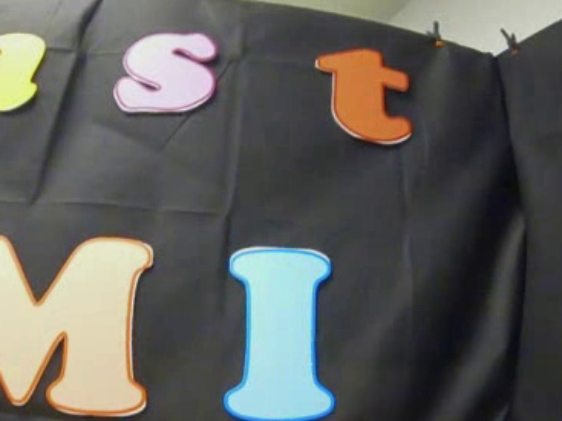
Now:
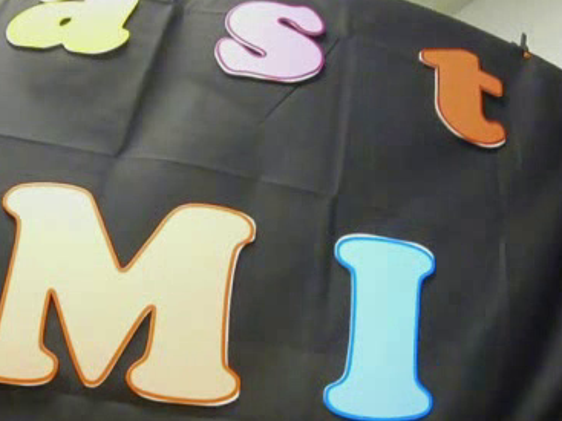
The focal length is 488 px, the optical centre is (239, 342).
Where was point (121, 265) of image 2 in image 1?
[36, 299]
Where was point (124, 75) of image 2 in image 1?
[36, 126]
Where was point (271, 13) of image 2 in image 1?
[166, 45]
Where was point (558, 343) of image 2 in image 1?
[485, 332]
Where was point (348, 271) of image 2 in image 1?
[242, 284]
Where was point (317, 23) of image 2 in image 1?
[210, 48]
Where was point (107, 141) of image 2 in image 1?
[23, 190]
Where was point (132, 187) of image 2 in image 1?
[44, 229]
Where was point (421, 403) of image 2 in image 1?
[323, 402]
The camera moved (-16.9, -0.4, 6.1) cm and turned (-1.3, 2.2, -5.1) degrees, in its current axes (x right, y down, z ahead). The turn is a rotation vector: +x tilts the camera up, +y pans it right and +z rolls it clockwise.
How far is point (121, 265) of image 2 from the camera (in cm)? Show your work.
In image 1: (36, 299)
Lens distortion: too large to triangulate
Depth by eye ≈ 61.1 cm
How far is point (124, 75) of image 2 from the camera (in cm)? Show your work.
In image 1: (36, 126)
Lens distortion: too large to triangulate
Depth by eye ≈ 64.3 cm
